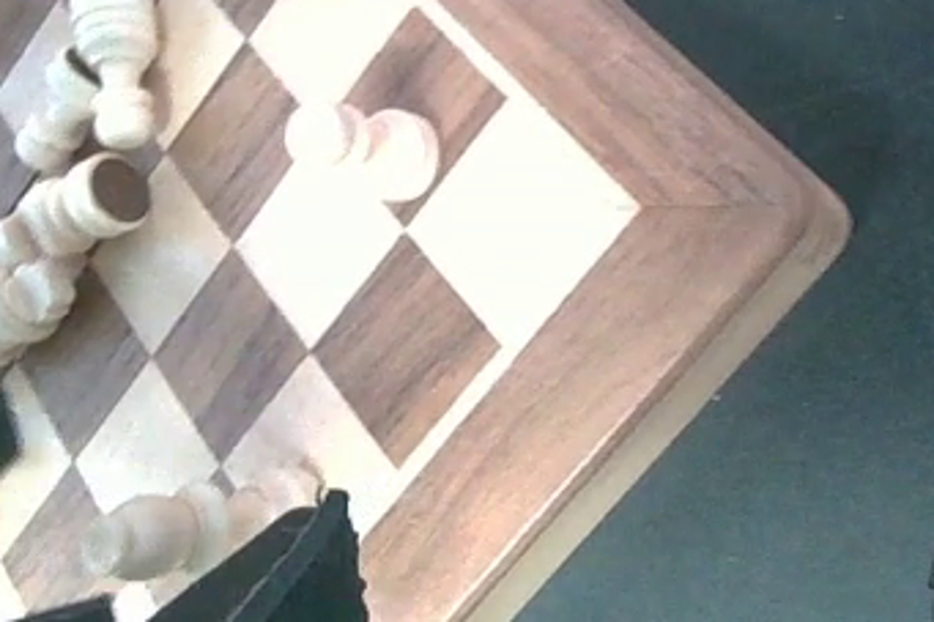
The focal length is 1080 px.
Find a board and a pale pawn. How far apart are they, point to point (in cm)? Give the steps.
Board: at (477, 354), depth ≈ 18.3 cm
Pale pawn: at (387, 149), depth ≈ 18.4 cm
Difference across the image ≈ 3.8 cm
Depth difference = 18.4 - 18.3 = 0.1 cm
Straight-line distance = √(difference across the image² + depth difference²) = √(3.8² + 0.1²) = 3.8 cm
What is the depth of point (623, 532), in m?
0.19
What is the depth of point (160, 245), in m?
0.22
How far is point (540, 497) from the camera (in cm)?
17.3
